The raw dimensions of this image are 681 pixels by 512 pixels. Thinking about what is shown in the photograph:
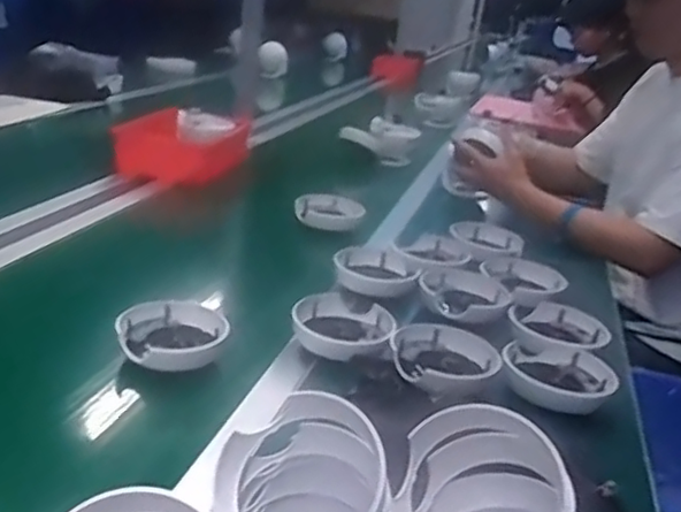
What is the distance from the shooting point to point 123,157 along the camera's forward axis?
53.63 inches

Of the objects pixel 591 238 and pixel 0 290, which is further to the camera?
pixel 591 238

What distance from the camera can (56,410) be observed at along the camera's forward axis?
4.077 ft

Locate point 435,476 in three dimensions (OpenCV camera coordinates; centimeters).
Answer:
(7.4, 17.4, 56.9)

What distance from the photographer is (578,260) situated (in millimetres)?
1248

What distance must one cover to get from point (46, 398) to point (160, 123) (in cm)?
58.7

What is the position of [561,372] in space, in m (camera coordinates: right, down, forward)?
(0.249, 0.132, 0.832)

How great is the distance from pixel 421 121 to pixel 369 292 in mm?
1468

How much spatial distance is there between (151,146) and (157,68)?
1.380 meters

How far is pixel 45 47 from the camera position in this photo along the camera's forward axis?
202.7 cm

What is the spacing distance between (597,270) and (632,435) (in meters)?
0.527

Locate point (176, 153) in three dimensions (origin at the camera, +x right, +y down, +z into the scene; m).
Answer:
(-0.309, -0.193, 1.345)

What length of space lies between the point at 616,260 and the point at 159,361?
2.938 ft

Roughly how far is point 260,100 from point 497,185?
1381mm

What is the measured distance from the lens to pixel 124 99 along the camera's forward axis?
210.6cm

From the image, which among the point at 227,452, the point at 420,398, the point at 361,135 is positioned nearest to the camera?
the point at 227,452

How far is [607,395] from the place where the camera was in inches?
29.33

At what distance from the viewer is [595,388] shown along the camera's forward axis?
789mm

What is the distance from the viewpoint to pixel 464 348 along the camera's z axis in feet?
2.736

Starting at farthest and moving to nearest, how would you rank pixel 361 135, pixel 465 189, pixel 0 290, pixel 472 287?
pixel 361 135 → pixel 465 189 → pixel 0 290 → pixel 472 287

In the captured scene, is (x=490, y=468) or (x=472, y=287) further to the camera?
(x=472, y=287)

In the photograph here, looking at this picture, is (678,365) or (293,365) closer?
(293,365)

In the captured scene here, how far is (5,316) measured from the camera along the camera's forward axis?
1175 millimetres
